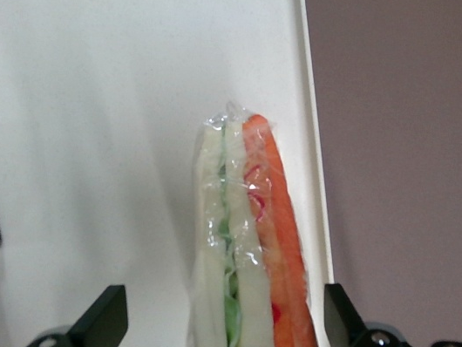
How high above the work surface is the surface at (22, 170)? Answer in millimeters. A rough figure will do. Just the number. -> 0
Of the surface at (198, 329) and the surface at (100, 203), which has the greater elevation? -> surface at (198, 329)
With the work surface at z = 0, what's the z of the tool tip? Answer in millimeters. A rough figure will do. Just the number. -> 64
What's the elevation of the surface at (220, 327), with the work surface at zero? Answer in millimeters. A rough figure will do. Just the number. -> 88
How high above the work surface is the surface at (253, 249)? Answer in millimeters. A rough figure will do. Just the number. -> 74
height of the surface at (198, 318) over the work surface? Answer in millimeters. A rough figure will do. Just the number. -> 84
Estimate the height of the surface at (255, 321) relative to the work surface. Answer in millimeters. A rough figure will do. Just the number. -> 88
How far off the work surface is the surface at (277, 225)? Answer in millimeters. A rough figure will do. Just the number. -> 66
